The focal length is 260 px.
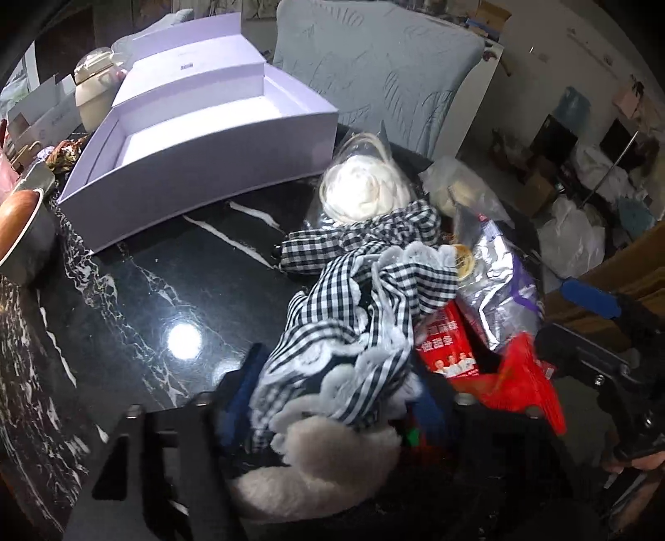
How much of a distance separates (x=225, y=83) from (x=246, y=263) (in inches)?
11.31

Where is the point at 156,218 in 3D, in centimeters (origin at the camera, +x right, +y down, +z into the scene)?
(-13.2, -4.7, 15.5)

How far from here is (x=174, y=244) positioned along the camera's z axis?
0.15 meters

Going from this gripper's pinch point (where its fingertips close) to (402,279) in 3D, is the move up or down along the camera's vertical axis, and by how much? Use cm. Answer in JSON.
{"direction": "up", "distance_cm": 3.5}

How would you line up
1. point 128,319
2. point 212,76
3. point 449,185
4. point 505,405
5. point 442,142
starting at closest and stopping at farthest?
point 505,405 → point 128,319 → point 449,185 → point 212,76 → point 442,142

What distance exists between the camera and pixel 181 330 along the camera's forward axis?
0.13 m

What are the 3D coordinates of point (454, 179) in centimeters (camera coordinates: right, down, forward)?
(8.4, -7.0, 15.0)

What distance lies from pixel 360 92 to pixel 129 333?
53.3cm

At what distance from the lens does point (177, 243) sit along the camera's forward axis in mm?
154

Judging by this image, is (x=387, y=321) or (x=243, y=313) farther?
(x=243, y=313)

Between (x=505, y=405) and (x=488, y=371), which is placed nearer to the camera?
(x=505, y=405)

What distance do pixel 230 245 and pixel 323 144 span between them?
0.10 metres

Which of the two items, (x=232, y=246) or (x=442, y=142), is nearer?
(x=232, y=246)

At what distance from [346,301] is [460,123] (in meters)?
1.57

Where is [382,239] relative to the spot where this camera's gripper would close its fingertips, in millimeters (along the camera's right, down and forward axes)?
(27, -57, 1)

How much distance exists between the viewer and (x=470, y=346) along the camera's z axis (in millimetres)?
138

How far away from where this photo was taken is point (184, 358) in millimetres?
118

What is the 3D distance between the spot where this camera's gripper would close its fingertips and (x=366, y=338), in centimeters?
5.5

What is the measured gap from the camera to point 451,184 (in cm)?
15.3

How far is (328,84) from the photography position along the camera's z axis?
414 mm

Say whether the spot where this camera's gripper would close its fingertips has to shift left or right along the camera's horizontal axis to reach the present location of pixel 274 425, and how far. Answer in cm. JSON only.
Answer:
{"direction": "left", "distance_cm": 1.7}

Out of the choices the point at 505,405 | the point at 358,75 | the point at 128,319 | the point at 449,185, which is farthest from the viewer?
the point at 358,75

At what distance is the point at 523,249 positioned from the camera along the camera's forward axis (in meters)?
0.20

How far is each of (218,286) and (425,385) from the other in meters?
0.12

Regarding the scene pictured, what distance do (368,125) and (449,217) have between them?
35.2 cm

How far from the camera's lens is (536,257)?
0.20m

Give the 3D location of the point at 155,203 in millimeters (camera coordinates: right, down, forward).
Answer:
(-127, -56, 145)
